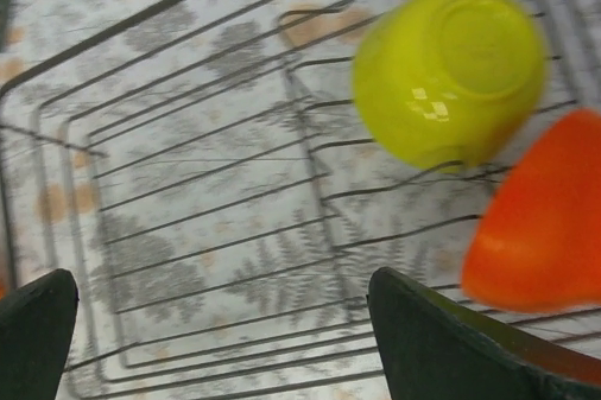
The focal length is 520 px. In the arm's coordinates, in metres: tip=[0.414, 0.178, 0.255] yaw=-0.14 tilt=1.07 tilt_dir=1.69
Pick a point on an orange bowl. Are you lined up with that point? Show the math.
Orange bowl: at (565, 217)
Going straight down, the gripper lands at: (373, 284)
Gap right in the picture ~ 0.105 m
Gap up in the picture ~ 0.027 m
Picture right, in the arm's axes = (cos(yaw), sin(yaw)) = (cos(-0.14), sin(-0.14)) = (0.990, -0.140)
Picture up, in the arm's axes = (-sin(yaw), cos(yaw)) = (0.140, 0.990)
Move = gap right * picture right + gap up * picture up = 0.105 * (0.990, -0.140) + 0.027 * (0.140, 0.990) = (0.108, 0.012) m
New position = tip + move = (0.414, 0.178) + (0.108, 0.012) = (0.522, 0.190) m
Length of the move = sqrt(0.108**2 + 0.012**2) = 0.109 m
Lined up (within 0.02 m)? 0.109 >= 0.02, so no
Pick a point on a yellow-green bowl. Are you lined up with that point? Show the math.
Yellow-green bowl: at (448, 75)
Going straight down, the gripper lands at: (373, 284)
Gap right in the picture ~ 0.062 m
Gap up in the picture ~ 0.108 m
Picture right, in the arm's axes = (cos(yaw), sin(yaw)) = (cos(-0.14), sin(-0.14)) = (0.990, -0.140)
Picture up, in the arm's axes = (-sin(yaw), cos(yaw)) = (0.140, 0.990)
Move = gap right * picture right + gap up * picture up = 0.062 * (0.990, -0.140) + 0.108 * (0.140, 0.990) = (0.076, 0.098) m
New position = tip + move = (0.414, 0.178) + (0.076, 0.098) = (0.490, 0.276) m
Length of the move = sqrt(0.076**2 + 0.098**2) = 0.124 m
Lined up (within 0.02 m)? 0.124 >= 0.02, so no
